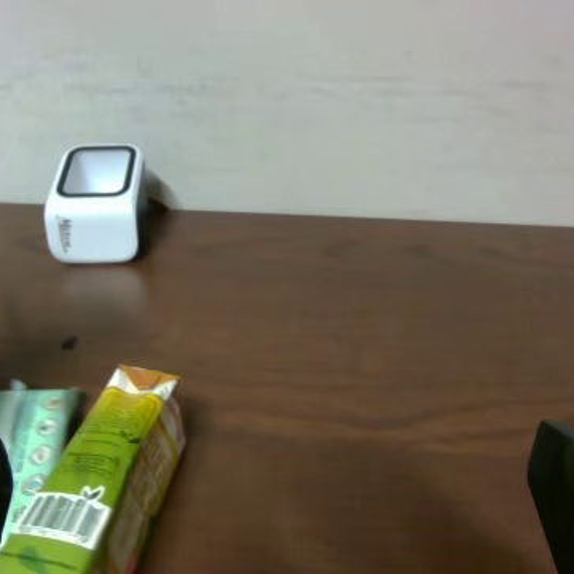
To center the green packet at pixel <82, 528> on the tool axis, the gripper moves 2.8 inches left and 4.0 inches down.
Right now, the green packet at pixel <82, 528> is 5.7 inches from the gripper tips.
